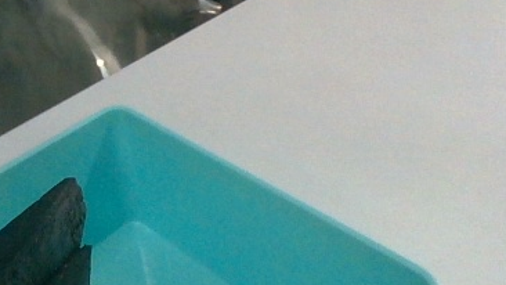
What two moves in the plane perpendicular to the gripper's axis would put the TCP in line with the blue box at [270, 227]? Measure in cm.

left by 0.7 / down by 17.4

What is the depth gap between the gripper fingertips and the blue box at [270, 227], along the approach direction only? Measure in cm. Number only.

15.0

